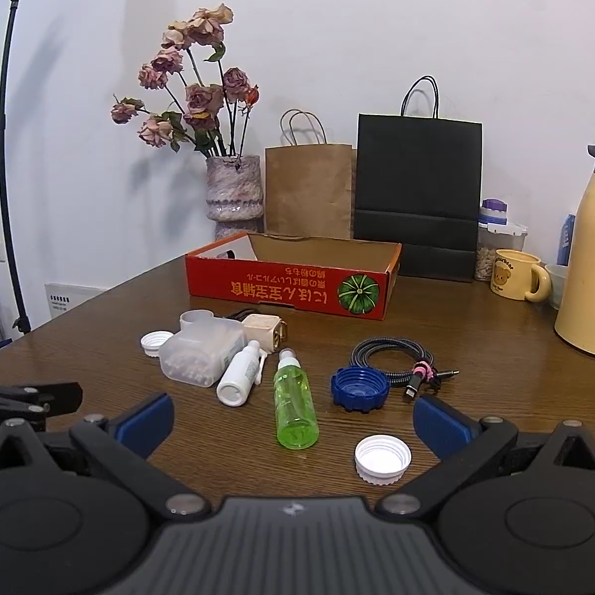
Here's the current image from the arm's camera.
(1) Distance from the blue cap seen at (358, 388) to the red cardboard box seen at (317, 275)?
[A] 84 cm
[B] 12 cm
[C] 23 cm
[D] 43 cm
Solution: C
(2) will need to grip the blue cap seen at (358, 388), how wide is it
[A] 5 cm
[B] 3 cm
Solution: A
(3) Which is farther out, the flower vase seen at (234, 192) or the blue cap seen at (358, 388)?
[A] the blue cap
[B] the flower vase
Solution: B
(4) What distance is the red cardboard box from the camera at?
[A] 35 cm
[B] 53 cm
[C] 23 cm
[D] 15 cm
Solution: B
